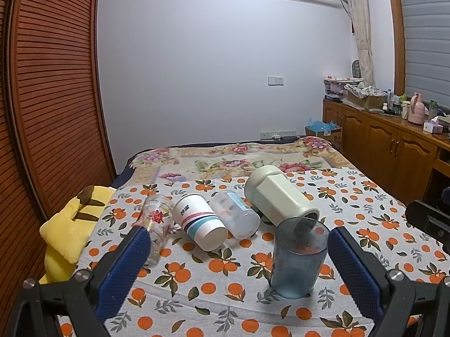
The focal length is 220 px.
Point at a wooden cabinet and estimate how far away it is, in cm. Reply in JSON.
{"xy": [400, 143], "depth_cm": 132.1}
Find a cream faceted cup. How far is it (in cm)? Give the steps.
Location: (280, 197)
Edge pixels: (264, 215), (295, 185)
Span in pixels = sqrt((295 - 264)^2 + (215 - 185)^2) = 43 px
Actual span ≈ 7.6 cm
Depth = focal length * actual span / span in pixels = 220 * 7.6 / 43 = 38.9 cm
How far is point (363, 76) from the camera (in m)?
1.950
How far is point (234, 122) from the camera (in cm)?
235.8
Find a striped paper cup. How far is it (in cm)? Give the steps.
Location: (200, 221)
Edge pixels: (179, 199), (222, 244)
Span in pixels = sqrt((222 - 179)^2 + (244 - 199)^2) = 62 px
Actual span ≈ 10.3 cm
Depth = focal length * actual span / span in pixels = 220 * 10.3 / 62 = 36.5 cm
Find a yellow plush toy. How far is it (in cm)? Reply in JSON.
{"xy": [69, 233], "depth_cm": 44.1}
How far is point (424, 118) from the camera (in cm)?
125.0
